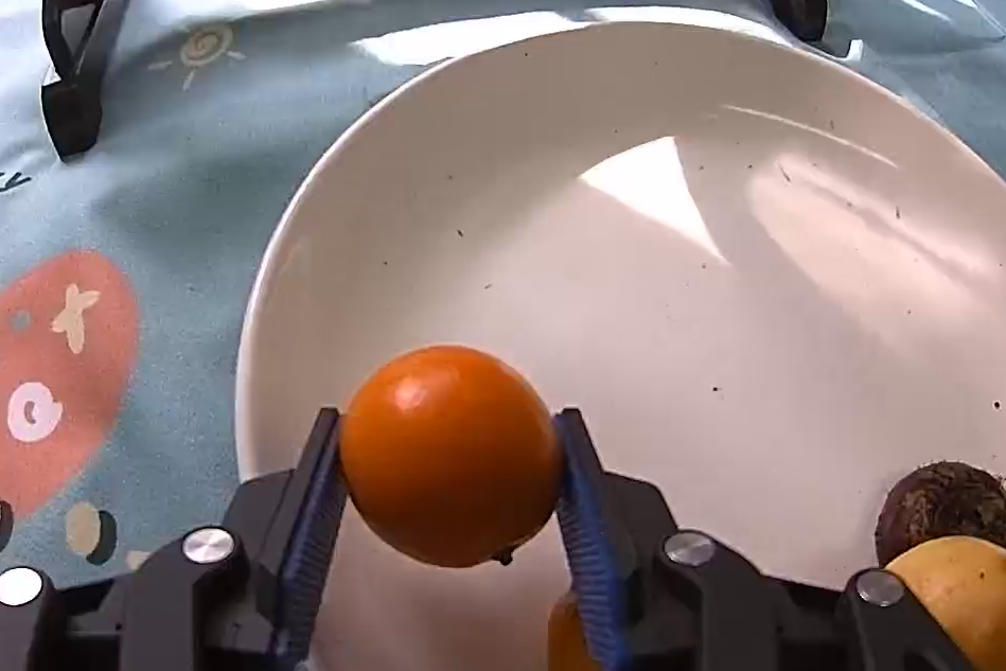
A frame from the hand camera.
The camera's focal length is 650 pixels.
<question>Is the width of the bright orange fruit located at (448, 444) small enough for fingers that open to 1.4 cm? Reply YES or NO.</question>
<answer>NO</answer>
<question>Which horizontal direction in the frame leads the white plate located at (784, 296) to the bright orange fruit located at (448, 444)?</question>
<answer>Left</answer>
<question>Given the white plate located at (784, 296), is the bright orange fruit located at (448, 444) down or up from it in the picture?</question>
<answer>Down</answer>
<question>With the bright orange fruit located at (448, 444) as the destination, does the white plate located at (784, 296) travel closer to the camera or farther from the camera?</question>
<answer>Closer</answer>
